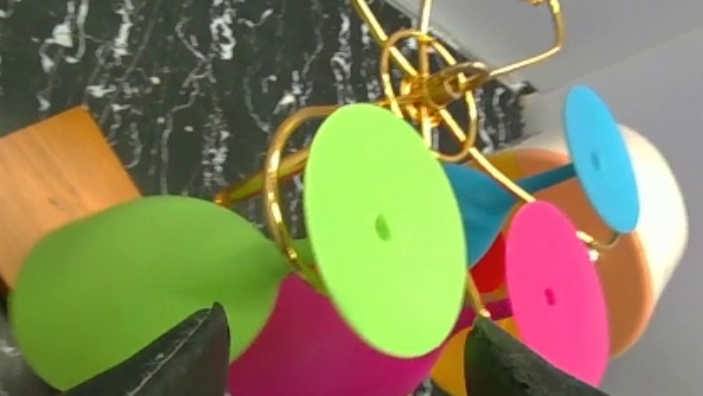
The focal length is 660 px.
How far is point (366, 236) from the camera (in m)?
0.185
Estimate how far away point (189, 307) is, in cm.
22.9
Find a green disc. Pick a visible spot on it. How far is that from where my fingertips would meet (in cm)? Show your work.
Where the fingertips would meet: pixel (343, 327), depth ≈ 14.9 cm
Green disc: pixel (381, 206), depth ≈ 19.3 cm
Ahead = object depth - fingertip depth = 19.3 - 14.9 = 4.4 cm
Right of the fingertips ≈ 1.1 cm
Down from the fingertips ≈ -3.0 cm
Total distance = sqrt(ahead^2 + right^2 + down^2) = sqrt(4.4^2 + 1.1^2 + (-3.0)^2) = 5.4 cm
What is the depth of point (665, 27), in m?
0.920
